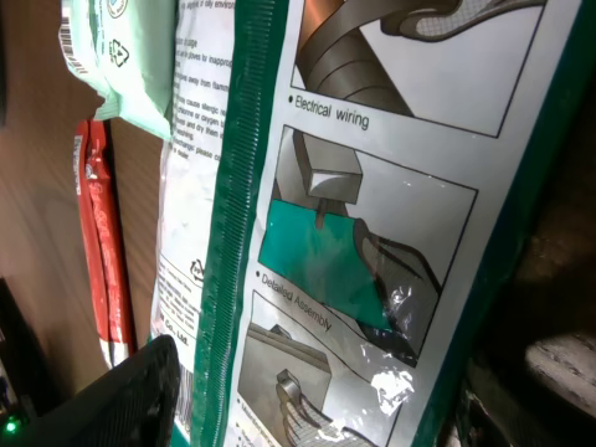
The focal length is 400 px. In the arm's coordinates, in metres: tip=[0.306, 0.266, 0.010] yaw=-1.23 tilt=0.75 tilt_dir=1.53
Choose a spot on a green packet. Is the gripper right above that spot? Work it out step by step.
Green packet: pixel (116, 31)
Where the gripper would land: (366, 334)
Offset right in the image ≈ -0.091 m
Offset up in the image ≈ 0.092 m
Image right, in the arm's axes = (cos(yaw), sin(yaw)) = (cos(-1.23), sin(-1.23)) = (0.334, -0.942)
Image up, in the arm's axes = (-sin(yaw), cos(yaw)) = (0.942, 0.334)
Move = offset right × image right + offset up × image up = -0.091 × (0.334, -0.942) + 0.092 × (0.942, 0.334) = (0.056, 0.116) m
Goal = tip + move = (0.306, 0.266) + (0.056, 0.116) = (0.362, 0.382) m
Distance to move = √(0.056² + 0.116²) = 0.129 m
Lined up (within 0.02 m)? 0.129 ≥ 0.02, so no
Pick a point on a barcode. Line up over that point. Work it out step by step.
Barcode: pixel (66, 41)
Where the gripper would land: (366, 334)
Offset right in the image ≈ -0.137 m
Offset up in the image ≈ 0.095 m
Image right, in the arm's axes = (cos(yaw), sin(yaw)) = (cos(-1.23), sin(-1.23)) = (0.334, -0.942)
Image up, in the arm's axes = (-sin(yaw), cos(yaw)) = (0.942, 0.334)
Move = offset right × image right + offset up × image up = -0.137 × (0.334, -0.942) + 0.095 × (0.942, 0.334) = (0.044, 0.161) m
Goal = tip + move = (0.306, 0.266) + (0.044, 0.161) = (0.350, 0.427) m
Distance to move = √(0.044² + 0.161²) = 0.167 m
Already lined up (within 0.02 m)? 0.167 ≥ 0.02, so no
